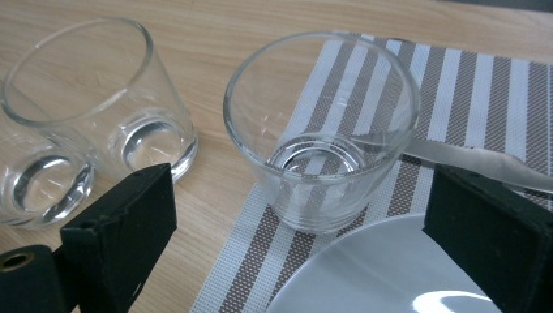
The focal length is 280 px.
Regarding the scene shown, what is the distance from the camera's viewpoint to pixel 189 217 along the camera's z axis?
179mm

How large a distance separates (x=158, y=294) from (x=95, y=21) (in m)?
0.154

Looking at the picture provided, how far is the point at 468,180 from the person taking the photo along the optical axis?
0.077 metres

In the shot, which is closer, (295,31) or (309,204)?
(309,204)

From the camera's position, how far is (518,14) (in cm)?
23.3

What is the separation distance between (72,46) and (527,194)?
0.271 metres

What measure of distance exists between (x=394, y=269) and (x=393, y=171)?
0.201 feet

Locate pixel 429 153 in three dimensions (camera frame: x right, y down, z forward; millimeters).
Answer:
(99, -2, 180)

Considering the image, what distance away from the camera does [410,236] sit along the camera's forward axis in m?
0.143

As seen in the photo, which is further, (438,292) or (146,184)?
(438,292)

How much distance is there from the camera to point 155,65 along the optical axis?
0.138 metres

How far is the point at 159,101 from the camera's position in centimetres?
14.5

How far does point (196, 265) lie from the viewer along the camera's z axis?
0.164 meters

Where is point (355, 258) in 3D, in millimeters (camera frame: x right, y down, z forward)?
(41, 51, 143)

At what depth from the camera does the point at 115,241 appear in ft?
0.199

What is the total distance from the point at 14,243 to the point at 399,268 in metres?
0.238

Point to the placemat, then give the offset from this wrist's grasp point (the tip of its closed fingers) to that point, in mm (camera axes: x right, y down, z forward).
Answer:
(471, 85), offset (133, -60, 91)

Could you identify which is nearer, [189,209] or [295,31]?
[189,209]
